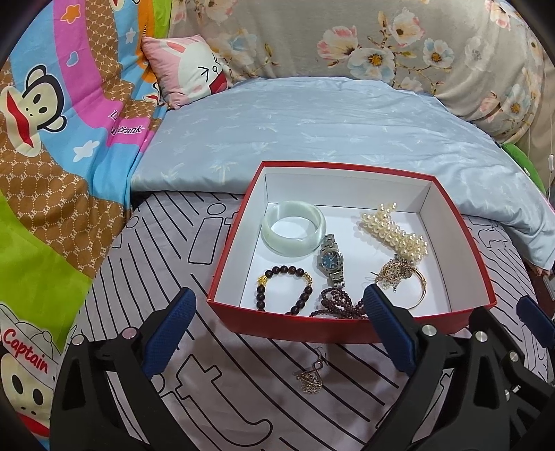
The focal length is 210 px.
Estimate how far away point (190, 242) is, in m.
0.246
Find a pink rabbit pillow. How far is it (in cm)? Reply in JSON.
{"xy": [189, 72], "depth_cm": 59.5}
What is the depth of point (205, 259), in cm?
22.8
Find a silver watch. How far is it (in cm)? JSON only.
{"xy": [330, 259], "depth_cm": 20.6}
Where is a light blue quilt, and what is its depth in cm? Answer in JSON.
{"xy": [211, 144], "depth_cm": 35.6}
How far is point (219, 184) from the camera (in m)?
0.286
